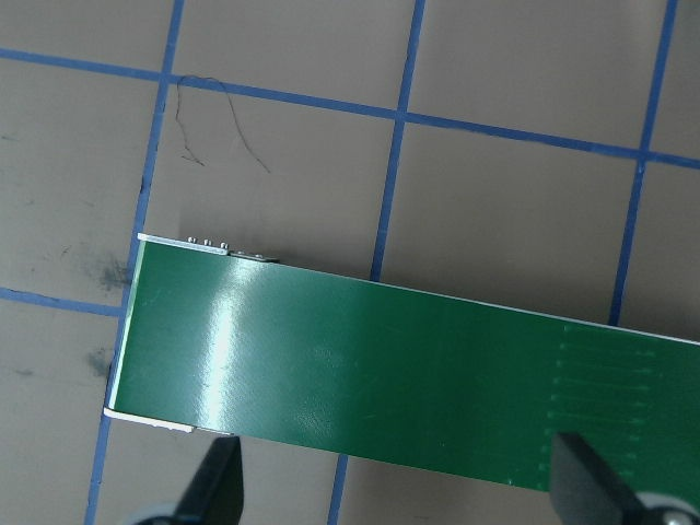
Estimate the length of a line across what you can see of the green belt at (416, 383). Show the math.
Actual span ≈ 14.7 cm
Endpoints: (402, 464), (433, 294)
Span in the image = √((433 - 402)² + (464 - 294)²) = 173 px
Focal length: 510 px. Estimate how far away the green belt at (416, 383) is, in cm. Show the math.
Depth = focal length · actual span / span in the image = 510 · 14.7 / 173 = 43.3 cm
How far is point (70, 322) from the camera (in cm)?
51.0
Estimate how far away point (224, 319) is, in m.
0.437
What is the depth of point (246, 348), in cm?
43.7
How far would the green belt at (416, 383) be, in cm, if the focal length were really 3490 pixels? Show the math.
Depth = focal length · actual span / span in the image = 3490 · 14.7 / 173 = 296.5 cm
